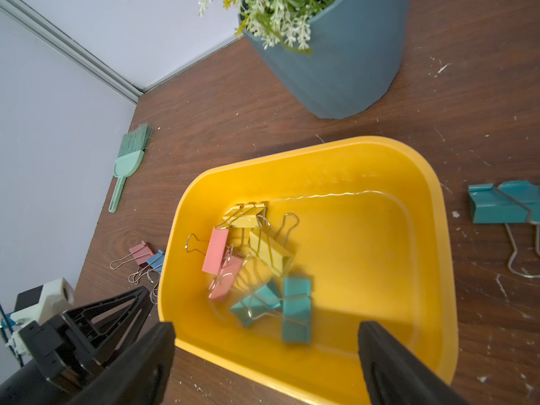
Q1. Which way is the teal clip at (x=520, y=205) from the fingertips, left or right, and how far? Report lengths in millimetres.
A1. right: 172

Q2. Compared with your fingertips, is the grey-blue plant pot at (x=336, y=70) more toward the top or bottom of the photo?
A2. top

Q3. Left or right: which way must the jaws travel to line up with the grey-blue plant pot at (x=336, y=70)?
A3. right

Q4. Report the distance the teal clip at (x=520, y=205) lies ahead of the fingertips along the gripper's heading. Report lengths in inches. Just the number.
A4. 2.9

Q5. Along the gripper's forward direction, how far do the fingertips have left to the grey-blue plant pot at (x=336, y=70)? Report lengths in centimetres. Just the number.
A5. 15.1

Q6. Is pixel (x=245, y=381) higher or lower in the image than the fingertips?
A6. lower

